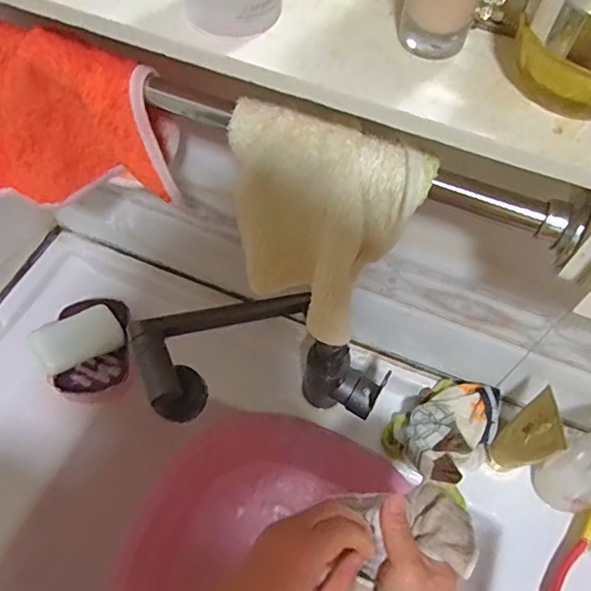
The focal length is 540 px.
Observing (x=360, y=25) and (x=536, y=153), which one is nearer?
(x=536, y=153)

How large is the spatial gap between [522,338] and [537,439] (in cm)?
10.6

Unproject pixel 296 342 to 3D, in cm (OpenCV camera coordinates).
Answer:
(0.1, 6.1, 70.3)

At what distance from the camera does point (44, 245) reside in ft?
2.44

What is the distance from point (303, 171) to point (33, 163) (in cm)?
23.1

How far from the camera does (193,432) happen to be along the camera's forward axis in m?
0.67

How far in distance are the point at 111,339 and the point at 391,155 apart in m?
0.49

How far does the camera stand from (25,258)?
0.71 m

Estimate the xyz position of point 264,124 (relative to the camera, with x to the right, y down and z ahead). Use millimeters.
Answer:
(-18, -103, 323)

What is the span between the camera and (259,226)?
0.38 metres

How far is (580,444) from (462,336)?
169 mm

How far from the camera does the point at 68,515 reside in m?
0.63

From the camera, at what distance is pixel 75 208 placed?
0.75 meters

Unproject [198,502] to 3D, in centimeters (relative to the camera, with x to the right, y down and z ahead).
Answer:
(-12.1, 25.7, 67.2)

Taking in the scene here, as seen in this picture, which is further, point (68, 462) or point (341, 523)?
point (68, 462)

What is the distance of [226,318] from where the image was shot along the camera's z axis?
51.6 cm

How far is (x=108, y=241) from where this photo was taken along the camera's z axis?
0.75 m

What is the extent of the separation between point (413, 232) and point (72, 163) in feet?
0.96

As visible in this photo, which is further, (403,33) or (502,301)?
(502,301)

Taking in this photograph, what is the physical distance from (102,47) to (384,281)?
0.34m

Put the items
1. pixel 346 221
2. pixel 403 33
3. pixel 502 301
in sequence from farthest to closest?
pixel 502 301
pixel 346 221
pixel 403 33

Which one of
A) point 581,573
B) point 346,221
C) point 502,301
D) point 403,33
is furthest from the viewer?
point 581,573

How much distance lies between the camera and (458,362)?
25.63 inches
